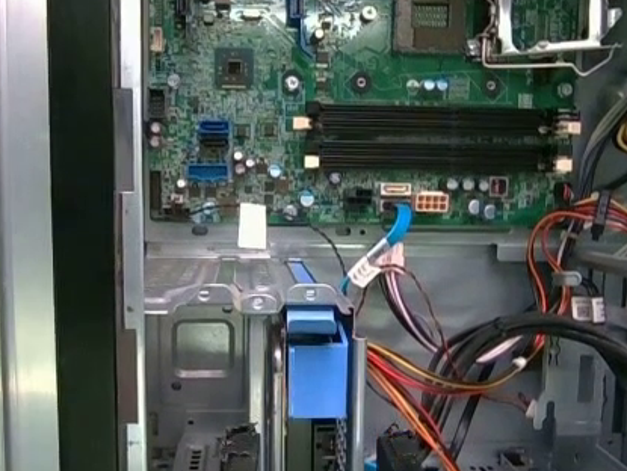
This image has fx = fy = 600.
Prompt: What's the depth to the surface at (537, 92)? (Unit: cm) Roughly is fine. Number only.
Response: 35

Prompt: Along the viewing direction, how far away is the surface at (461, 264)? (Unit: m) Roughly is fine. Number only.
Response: 0.37

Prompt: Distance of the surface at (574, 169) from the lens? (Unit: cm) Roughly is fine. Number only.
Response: 36

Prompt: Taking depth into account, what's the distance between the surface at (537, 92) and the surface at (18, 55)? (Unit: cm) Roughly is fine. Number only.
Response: 30

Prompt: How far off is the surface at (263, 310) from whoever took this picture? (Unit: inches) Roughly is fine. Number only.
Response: 8

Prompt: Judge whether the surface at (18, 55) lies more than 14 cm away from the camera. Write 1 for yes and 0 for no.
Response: 1

